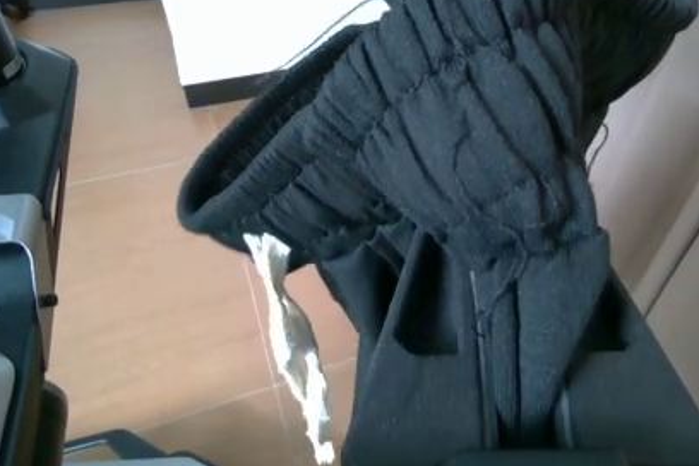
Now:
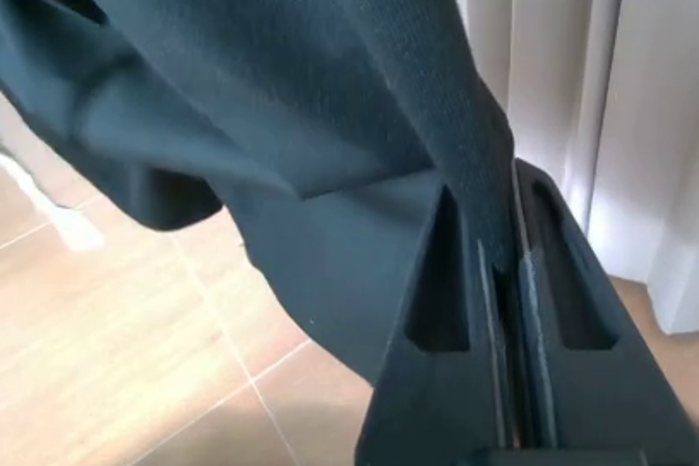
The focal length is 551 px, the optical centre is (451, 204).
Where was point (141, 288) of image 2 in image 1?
[195, 263]
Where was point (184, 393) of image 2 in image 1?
[209, 376]
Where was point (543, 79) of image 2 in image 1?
[631, 197]
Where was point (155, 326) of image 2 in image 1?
[199, 303]
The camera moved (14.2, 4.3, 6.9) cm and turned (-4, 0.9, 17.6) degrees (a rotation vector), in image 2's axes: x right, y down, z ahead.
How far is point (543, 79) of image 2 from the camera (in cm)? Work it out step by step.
Match in image 1: (631, 197)
Lens distortion: small
Corrected for the turn = (631, 197) rotated by (4, -0.9, -17.6) degrees = (606, 106)
Disparity in x = 606 - 543 = 63 px
Pixels from centre = 606 - 451 = 155 px
Depth = (focal length × move right - pixels from centre × move ahead) / disparity = (551 × 14.2 - 155 × 6.9) / 63 = (7824.2 - 1069.5) / 63 = 6754.7 / 63 = 107.2 cm
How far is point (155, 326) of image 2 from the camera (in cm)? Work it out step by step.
Match in image 1: (199, 303)
Lens distortion: small
Corrected for the turn = (199, 303) rotated by (4, -0.9, -17.6) degrees = (228, 337)
Disparity in x = 228 - 155 = 73 px
Pixels from centre = 228 - 451 = -223 px
Depth = (focal length × move right - pixels from centre × move ahead) / disparity = (551 × 14.2 - (-223) × 6.9) / 73 = (7824.2 - (-1538.7)) / 73 = 9362.9 / 73 = 128.3 cm
